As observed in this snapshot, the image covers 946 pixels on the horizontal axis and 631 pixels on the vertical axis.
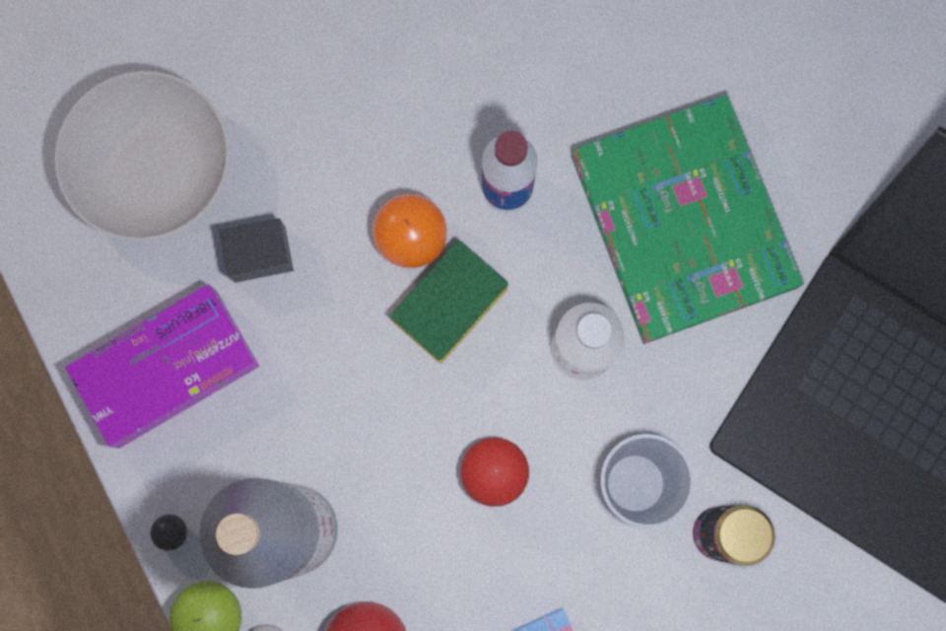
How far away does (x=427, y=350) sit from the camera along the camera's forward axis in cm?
130.1

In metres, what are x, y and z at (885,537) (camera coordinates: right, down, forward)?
(0.398, 0.214, 1.291)

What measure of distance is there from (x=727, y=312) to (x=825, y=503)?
207 millimetres

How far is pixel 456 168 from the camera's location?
135.9cm

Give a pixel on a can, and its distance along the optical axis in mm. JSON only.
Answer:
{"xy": [734, 534], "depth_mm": 1172}

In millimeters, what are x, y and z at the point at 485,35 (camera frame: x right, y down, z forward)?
(13, -289, 1380)

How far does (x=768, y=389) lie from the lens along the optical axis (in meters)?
1.31

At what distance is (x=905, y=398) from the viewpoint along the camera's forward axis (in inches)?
51.62

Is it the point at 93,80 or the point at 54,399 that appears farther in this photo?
the point at 54,399

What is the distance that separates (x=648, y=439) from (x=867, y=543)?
0.25 m

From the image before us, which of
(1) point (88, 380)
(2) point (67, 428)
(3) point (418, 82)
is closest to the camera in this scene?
(1) point (88, 380)

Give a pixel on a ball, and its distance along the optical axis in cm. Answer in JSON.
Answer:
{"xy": [168, 532], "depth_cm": 127.1}

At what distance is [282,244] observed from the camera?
1.30m

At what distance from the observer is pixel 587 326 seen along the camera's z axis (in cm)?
119.7

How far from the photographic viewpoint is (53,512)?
207.1 centimetres

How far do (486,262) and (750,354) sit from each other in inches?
10.97

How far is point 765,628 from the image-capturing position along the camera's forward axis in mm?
1291

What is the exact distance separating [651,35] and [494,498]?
1.651ft

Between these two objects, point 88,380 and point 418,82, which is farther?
point 418,82
